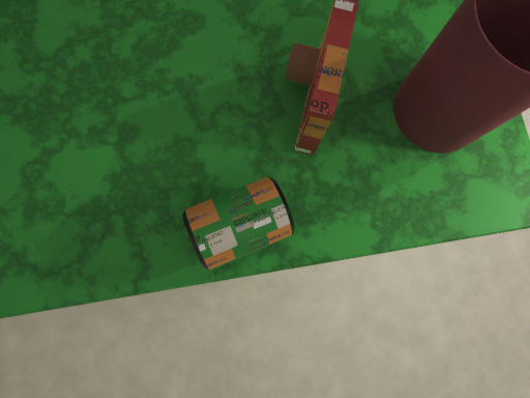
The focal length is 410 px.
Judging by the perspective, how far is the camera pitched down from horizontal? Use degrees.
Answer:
Approx. 77 deg.
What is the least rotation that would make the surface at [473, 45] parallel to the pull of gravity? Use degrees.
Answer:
Approx. 1 deg.
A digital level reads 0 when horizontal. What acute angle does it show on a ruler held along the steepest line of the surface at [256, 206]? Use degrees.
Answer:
Approx. 6 deg.
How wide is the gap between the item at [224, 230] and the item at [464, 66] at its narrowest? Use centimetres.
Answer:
Approx. 19.1 cm.
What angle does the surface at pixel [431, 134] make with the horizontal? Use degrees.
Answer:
Approx. 89 deg.
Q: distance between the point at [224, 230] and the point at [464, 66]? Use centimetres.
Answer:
Approx. 28.2 cm.
